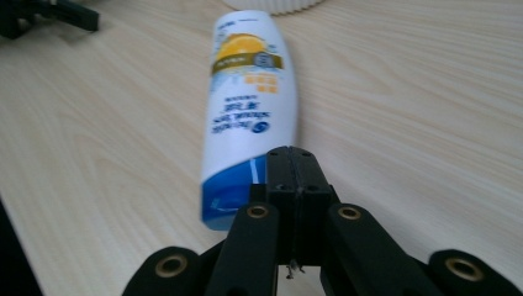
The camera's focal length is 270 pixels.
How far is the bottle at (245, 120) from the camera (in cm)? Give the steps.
Real span ≈ 5.4 cm
Edge pixels: (206, 117), (294, 125)
Span in the image = √((294 - 206)² + (125 - 117)²) = 88 px
Distance from the camera = focal length · real span / span in the image = 270 · 5.4 / 88 = 16.6 cm
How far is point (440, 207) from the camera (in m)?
0.140
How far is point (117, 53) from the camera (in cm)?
28.6
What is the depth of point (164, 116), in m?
0.219
